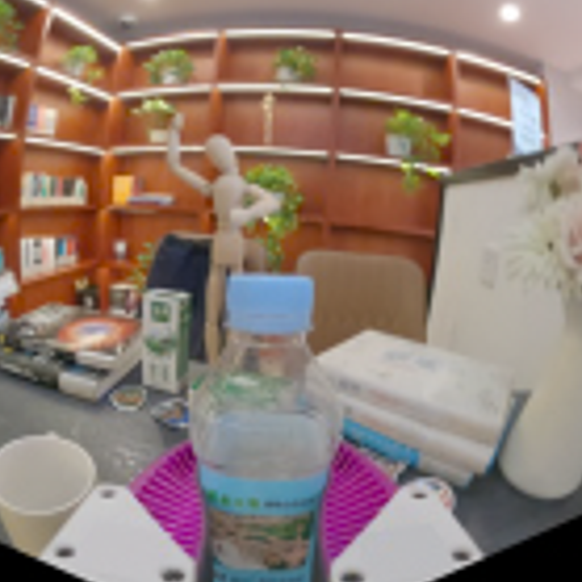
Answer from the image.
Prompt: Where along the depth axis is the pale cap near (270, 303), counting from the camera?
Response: about 4.1 inches

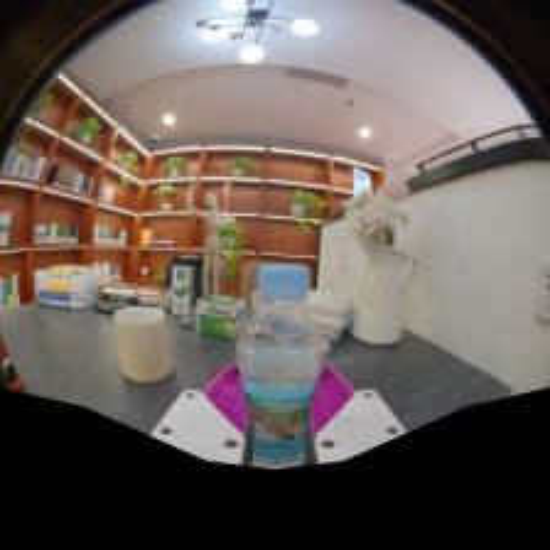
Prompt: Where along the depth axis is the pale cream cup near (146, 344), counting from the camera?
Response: about 8.7 inches

